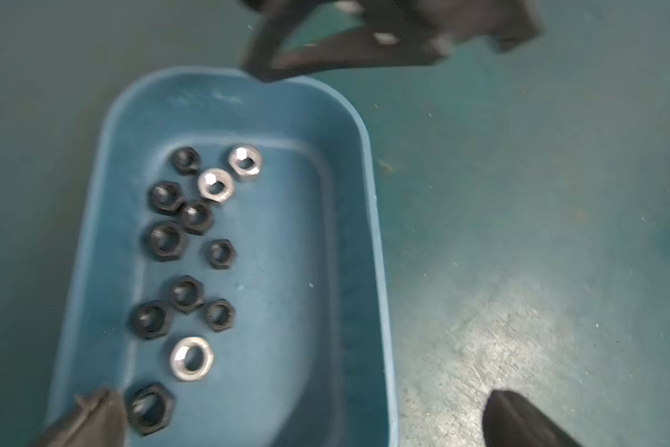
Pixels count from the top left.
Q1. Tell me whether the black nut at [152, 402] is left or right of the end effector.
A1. With the gripper as reference, the black nut at [152, 402] sits to the left.

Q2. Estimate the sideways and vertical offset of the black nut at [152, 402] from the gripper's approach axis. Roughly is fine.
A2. The alignment correction needed for the black nut at [152, 402] in the end effector's frame is 0.09 metres left and 0.12 metres down.

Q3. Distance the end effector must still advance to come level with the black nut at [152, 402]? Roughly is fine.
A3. To be level with the black nut at [152, 402], the gripper must still advance 0.09 metres.

